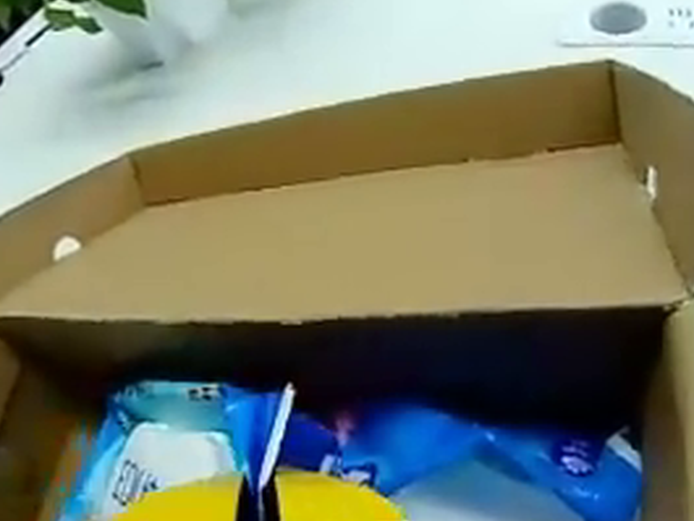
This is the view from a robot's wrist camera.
[request] what is distance of the point at 320,174 to the camera
A rough figure will do. Write numbers in words.
[reply] thirty centimetres
[request] What's the depth of the point at 493,11 in this frame? A rough figure will do. Write numbers in words.
[reply] thirty-seven centimetres
[request] Is the point at 299,19 or the point at 663,166 the nearer one?
[reply] the point at 663,166
